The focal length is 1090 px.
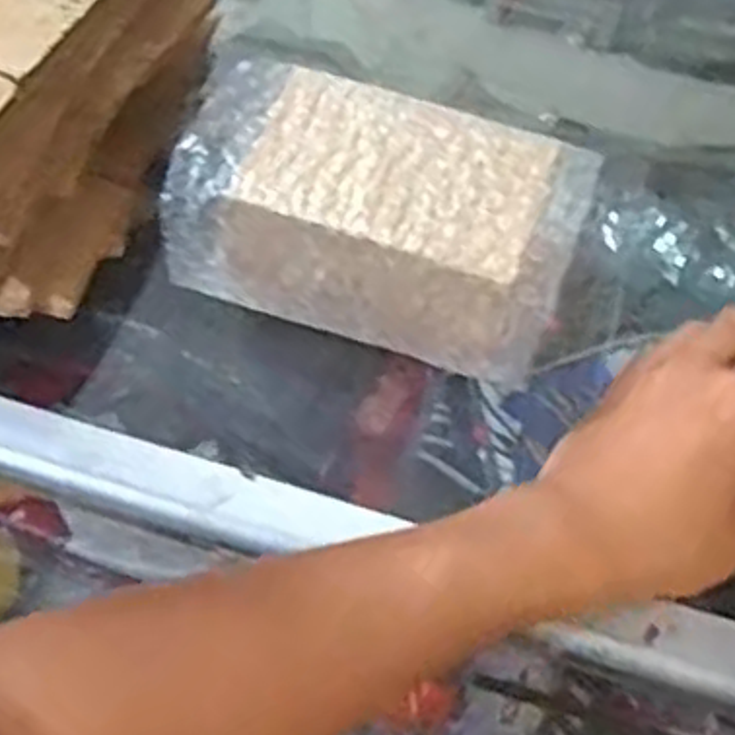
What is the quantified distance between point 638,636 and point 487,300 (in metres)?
0.15

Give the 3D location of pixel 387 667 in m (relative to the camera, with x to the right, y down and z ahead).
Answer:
(0.007, 0.105, 0.406)

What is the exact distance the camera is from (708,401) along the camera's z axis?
43.8 cm

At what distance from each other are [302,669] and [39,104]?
0.834ft

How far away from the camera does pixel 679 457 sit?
0.43m

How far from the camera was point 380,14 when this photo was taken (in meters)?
2.46

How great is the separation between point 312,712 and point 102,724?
7.3 centimetres

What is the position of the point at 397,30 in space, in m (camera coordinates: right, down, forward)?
(0.070, -0.789, 2.452)

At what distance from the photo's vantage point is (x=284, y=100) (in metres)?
0.48

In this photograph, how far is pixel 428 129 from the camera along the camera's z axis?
47.1 cm

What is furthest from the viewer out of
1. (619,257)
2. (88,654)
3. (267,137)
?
(619,257)

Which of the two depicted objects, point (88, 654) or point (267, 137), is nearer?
point (88, 654)

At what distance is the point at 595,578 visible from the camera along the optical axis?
42.0 cm

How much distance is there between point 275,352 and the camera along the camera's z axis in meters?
0.62

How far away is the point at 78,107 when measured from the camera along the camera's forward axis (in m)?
0.48

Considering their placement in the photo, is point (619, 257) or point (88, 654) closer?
point (88, 654)

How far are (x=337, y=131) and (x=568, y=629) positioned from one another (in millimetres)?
231

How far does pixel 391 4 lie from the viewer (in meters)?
2.43

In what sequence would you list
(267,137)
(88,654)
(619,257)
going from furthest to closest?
(619,257)
(267,137)
(88,654)

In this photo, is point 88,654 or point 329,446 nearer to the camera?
point 88,654

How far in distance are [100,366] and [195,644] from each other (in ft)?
0.92

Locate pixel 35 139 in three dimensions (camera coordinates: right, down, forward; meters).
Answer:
(-0.144, -0.100, 0.463)

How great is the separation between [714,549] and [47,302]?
0.31 meters
